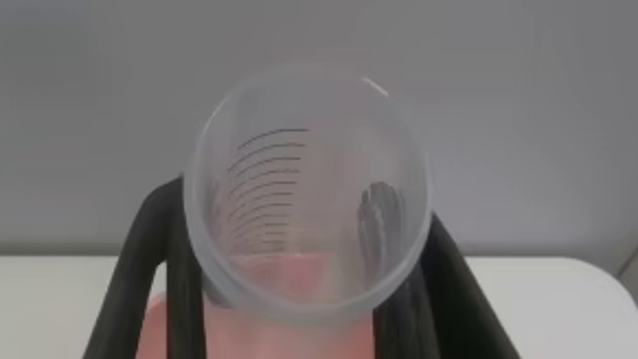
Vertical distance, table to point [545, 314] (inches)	0.0
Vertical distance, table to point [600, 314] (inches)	0.0
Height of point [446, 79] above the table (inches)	4.2
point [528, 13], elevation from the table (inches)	5.4
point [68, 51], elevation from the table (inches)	4.6
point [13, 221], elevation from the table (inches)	0.8
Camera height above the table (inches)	11.0
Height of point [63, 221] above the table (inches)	0.8
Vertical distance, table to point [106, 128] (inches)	3.1
